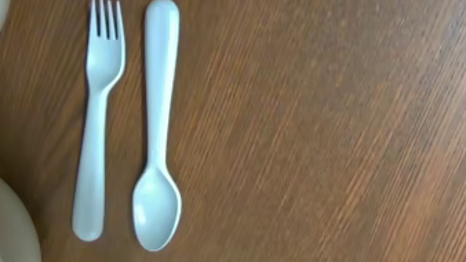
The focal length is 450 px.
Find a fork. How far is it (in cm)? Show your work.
Position in the image: (105, 64)
Endpoints: (89, 241), (110, 0)
Size in the image = sqrt((110 - 89)^2 + (241 - 0)^2) = 242 px
Physical size: about 16.2 cm
Depth = focal length * physical size / size in the image = 450 * 16.2 / 242 = 30.1 cm
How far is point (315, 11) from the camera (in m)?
0.27
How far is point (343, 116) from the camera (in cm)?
27.9
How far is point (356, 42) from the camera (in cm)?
27.1
